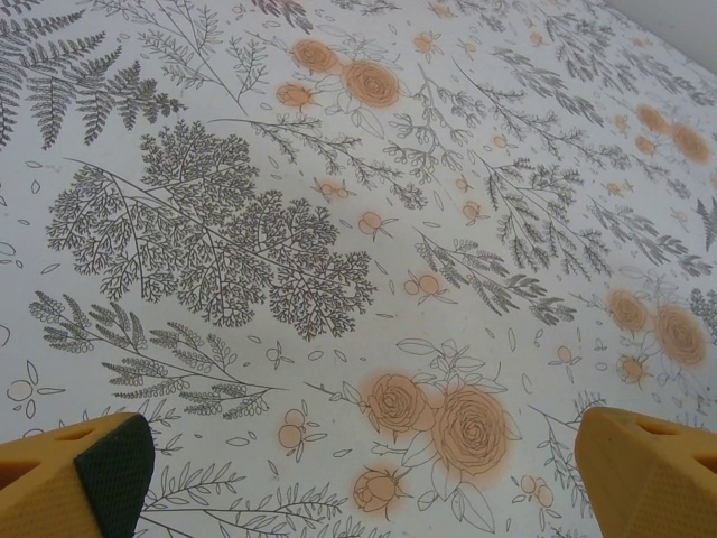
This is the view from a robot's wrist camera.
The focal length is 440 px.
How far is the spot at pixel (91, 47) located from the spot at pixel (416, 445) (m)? 0.270 m
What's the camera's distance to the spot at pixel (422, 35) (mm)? Roughly 327 mm.
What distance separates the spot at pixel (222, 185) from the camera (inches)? I'd say 9.1 in.
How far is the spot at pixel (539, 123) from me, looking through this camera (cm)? Depth: 32.7 cm.
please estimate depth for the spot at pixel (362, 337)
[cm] 22.0 cm from the camera.
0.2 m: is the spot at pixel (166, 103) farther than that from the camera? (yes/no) Yes.
